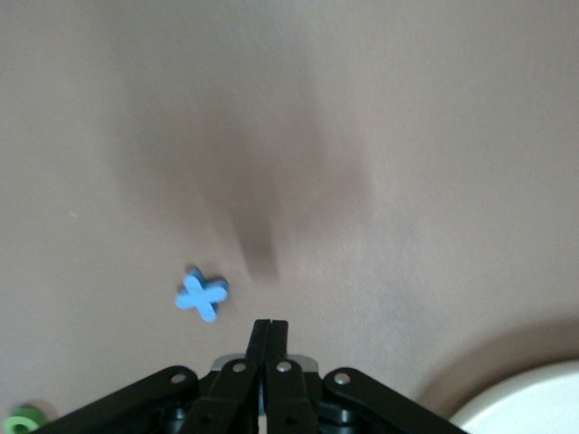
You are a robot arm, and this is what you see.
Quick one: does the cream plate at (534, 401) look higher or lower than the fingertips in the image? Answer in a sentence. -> In the image, the cream plate at (534, 401) appears lower than the fingertips.
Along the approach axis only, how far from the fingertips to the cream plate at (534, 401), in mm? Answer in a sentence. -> The approach-axis offset between the TCP and the cream plate at (534, 401) is 31 millimetres.
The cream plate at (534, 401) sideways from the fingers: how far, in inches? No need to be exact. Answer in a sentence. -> Centering the tool tip on the cream plate at (534, 401) calls for a sideways translation of 6 inches to the right.
